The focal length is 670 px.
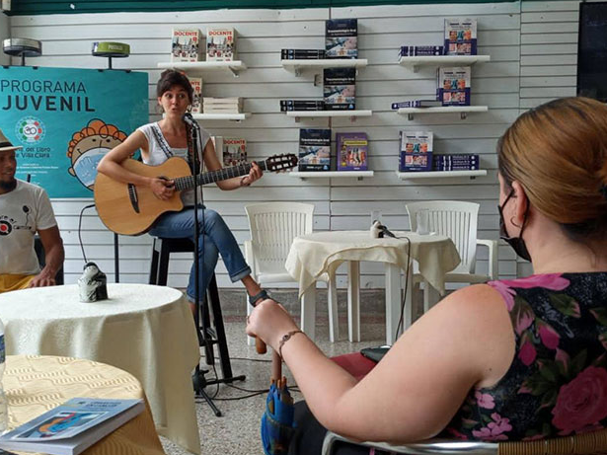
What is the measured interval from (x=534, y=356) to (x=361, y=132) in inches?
184

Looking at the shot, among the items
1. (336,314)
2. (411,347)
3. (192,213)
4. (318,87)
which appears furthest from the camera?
(318,87)

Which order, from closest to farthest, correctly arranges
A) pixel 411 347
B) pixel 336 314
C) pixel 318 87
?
pixel 411 347 → pixel 336 314 → pixel 318 87

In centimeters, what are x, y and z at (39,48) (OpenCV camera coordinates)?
(-205, -139, 517)

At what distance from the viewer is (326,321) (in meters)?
5.30

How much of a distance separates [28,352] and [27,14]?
14.5ft

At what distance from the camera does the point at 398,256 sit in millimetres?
4020

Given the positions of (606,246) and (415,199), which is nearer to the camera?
(606,246)

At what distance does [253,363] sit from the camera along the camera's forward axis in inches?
163

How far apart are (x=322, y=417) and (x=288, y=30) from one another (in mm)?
4794

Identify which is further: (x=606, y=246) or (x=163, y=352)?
(x=163, y=352)

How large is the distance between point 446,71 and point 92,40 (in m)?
2.98

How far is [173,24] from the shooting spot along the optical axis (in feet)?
18.4

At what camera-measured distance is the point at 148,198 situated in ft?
12.9

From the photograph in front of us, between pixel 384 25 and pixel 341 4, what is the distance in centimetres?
40

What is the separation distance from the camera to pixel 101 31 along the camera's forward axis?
18.6 ft

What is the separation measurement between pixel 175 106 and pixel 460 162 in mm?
2487

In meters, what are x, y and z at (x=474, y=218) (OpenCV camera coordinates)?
(1.28, -0.07, 5.08)

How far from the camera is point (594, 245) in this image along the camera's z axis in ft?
3.57

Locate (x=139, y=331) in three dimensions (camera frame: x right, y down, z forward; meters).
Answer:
(-0.57, 0.36, 2.34)

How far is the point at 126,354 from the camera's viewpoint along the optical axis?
2.31 m

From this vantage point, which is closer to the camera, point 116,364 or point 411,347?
point 411,347

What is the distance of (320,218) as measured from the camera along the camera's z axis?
18.5 feet
